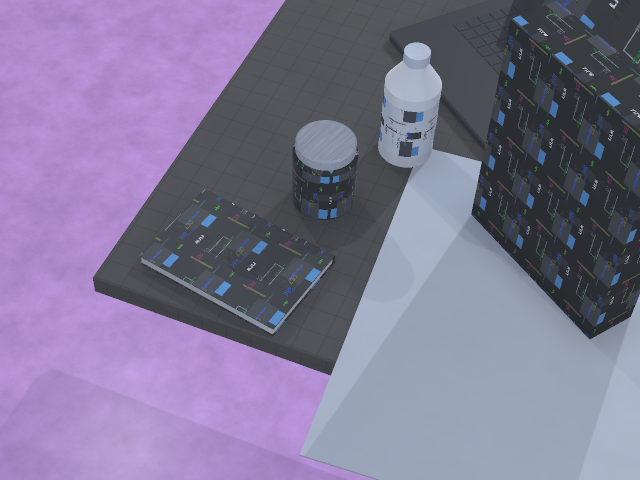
For this image, is the bottle at [410, 109] less than 0.9 m away from the camera? Yes or no?

No.

From this vantage point, how far off is pixel [250, 271]?

1.25 m.

What's the camera depth reading for pixel [5, 7]?

2.62 m.

What's the depth to the book at [238, 261]?

1.25 m.

